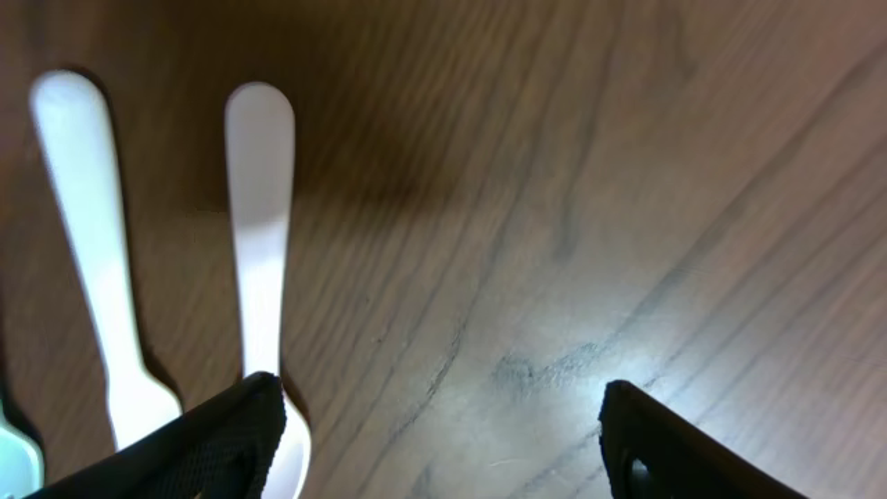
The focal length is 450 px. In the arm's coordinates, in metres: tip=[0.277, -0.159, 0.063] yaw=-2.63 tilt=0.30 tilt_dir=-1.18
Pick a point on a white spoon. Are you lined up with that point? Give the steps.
White spoon: pixel (69, 108)
Where the gripper would land: (432, 315)
Offset right in the picture ≈ -0.124 m
Offset up in the picture ≈ 0.074 m
Picture right, in the arm's axes = (cos(yaw), sin(yaw)) = (cos(-2.63), sin(-2.63)) = (-0.872, -0.490)
Picture up, in the arm's axes = (-sin(yaw), cos(yaw)) = (0.490, -0.872)
Move = offset right × picture right + offset up × picture up = -0.124 × (-0.872, -0.490) + 0.074 × (0.490, -0.872) = (0.144, -0.004) m
New position = tip + move = (0.277, -0.159) + (0.144, -0.004) = (0.421, -0.163) m
Length of the move = √(0.144² + (-0.004)²) = 0.144 m
Lined up (within 0.02 m)? 0.144 ≥ 0.02, so no
